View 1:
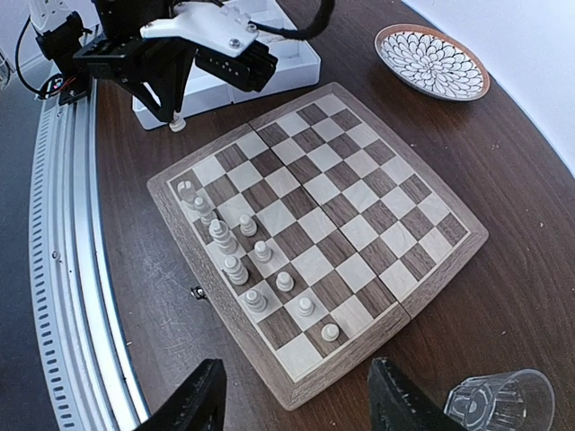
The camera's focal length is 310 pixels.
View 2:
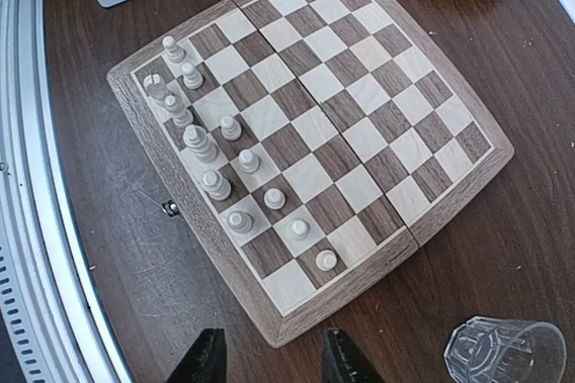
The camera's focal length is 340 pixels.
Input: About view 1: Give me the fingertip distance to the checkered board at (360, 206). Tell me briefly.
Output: Around 24 centimeters, I'd say.
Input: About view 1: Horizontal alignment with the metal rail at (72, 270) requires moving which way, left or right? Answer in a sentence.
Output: For the metal rail at (72, 270), it's left.
